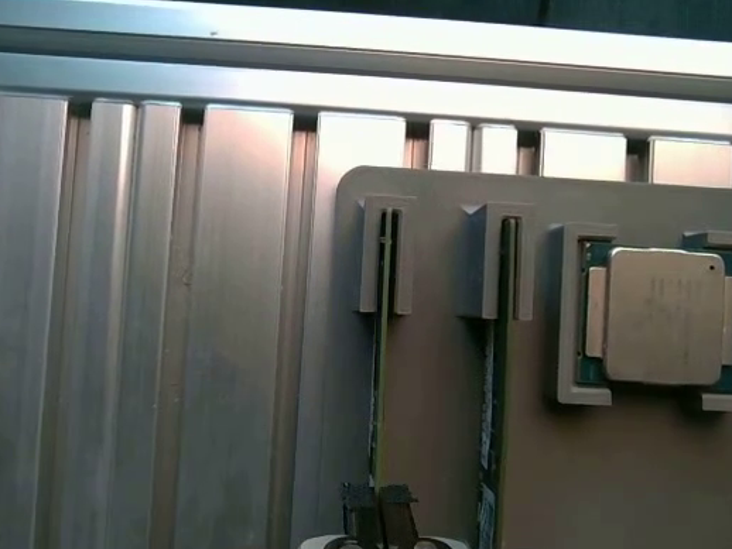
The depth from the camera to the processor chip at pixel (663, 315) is 17.6 centimeters.
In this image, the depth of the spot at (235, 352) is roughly 19.1 centimeters.
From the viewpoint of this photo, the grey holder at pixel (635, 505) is 18.6 centimeters away.
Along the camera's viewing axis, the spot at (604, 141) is 20.2 centimeters out.
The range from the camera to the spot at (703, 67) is 20.6 centimeters.
